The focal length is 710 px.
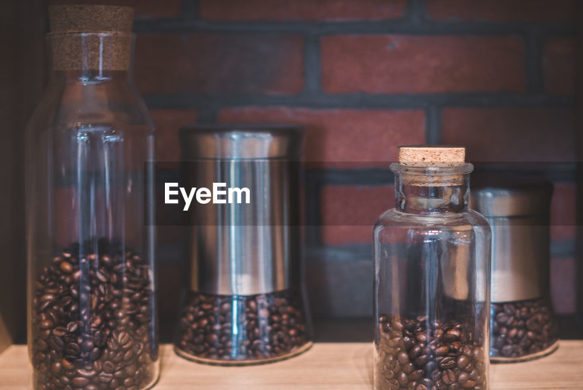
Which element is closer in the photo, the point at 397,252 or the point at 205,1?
the point at 397,252

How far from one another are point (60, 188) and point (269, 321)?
0.82 ft

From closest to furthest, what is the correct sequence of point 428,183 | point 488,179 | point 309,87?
point 428,183 < point 488,179 < point 309,87

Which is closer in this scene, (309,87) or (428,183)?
(428,183)

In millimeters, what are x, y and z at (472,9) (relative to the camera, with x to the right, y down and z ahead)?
(226, -230, 885)

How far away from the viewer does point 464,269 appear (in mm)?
657

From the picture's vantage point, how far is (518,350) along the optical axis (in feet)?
2.43

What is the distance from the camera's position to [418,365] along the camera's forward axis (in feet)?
2.03

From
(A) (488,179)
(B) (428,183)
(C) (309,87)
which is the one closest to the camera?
(B) (428,183)

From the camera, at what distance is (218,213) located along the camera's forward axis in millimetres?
730

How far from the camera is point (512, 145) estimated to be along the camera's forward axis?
0.89 m

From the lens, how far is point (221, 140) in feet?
2.34

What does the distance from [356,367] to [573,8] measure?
0.52 metres

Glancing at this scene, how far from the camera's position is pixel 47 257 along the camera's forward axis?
0.66m

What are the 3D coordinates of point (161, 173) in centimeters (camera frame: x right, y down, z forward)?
(-17, -3, 89)

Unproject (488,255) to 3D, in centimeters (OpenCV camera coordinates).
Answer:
(18, 6, 67)

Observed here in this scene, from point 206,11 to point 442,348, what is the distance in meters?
0.50

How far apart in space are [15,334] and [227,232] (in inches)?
11.6

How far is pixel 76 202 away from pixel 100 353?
14cm

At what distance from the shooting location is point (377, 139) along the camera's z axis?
90cm

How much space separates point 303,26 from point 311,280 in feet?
1.06

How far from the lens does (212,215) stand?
2.40ft
